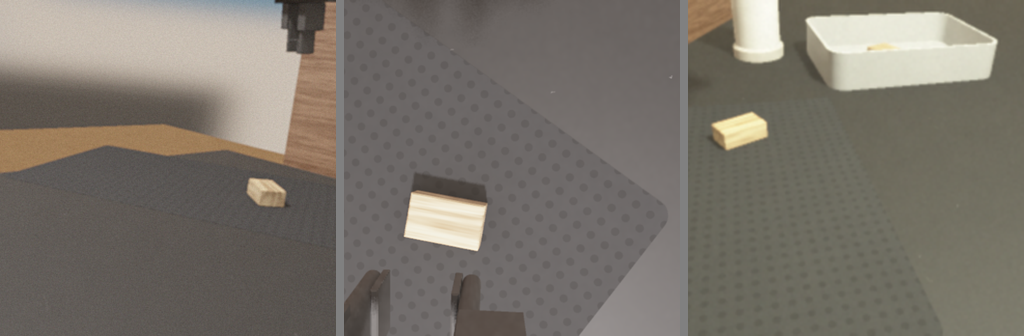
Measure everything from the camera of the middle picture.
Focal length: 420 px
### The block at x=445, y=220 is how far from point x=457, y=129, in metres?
0.070 m.

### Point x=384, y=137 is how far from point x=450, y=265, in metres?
0.112 m.

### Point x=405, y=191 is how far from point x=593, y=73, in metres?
0.169 m.

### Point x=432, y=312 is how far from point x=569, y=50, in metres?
0.226 m.

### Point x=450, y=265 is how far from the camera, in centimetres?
32.6 cm.

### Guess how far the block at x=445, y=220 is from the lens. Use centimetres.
30.4 cm.

